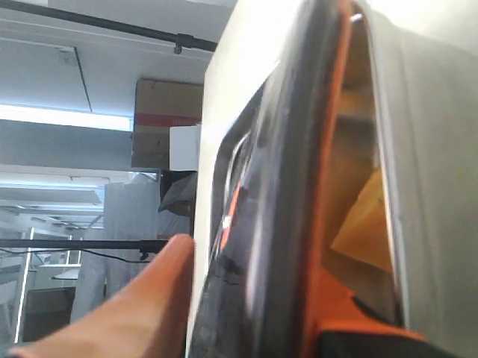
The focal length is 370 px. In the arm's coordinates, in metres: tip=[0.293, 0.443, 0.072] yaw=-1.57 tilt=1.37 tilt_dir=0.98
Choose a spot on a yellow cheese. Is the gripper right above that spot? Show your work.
Yellow cheese: pixel (366, 224)
Going straight down, the gripper lands at: (463, 263)
Error right in the picture ~ 0.000 m
Error up in the picture ~ 0.013 m
Picture right, in the arm's axes = (cos(yaw), sin(yaw)) = (cos(-1.57), sin(-1.57)) = (0.001, -1.000)
Picture up, in the arm's axes = (-sin(yaw), cos(yaw)) = (1.000, 0.001)
Move = error right * picture right + error up * picture up = 0.000 * (0.001, -1.000) + 0.013 * (1.000, 0.001) = (0.013, 0.000) m
Goal = tip + move = (0.293, 0.443) + (0.013, 0.000) = (0.306, 0.443) m
Distance to move = sqrt(0.013**2 + 0.000**2) = 0.013 m
Lined up (within 0.02 m)? 0.013 < 0.02, so yes
